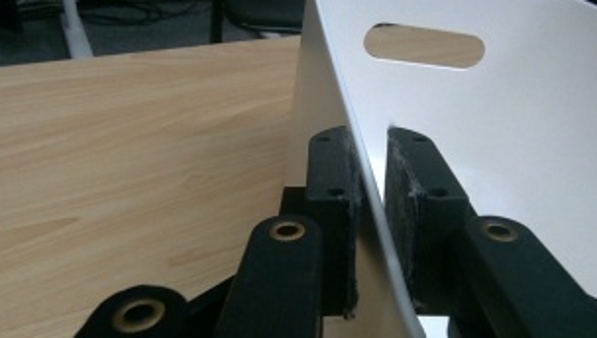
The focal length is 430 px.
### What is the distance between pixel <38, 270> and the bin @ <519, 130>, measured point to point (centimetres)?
roughly 30.8 centimetres

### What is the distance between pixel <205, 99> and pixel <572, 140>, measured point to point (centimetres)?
roughly 28.4 centimetres

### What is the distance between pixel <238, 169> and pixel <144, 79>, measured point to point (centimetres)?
roughly 14.4 centimetres

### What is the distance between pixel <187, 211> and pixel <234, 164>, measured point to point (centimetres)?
roughly 5.6 centimetres

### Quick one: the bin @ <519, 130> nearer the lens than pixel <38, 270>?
no

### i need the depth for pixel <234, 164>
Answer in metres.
roughly 0.316 metres

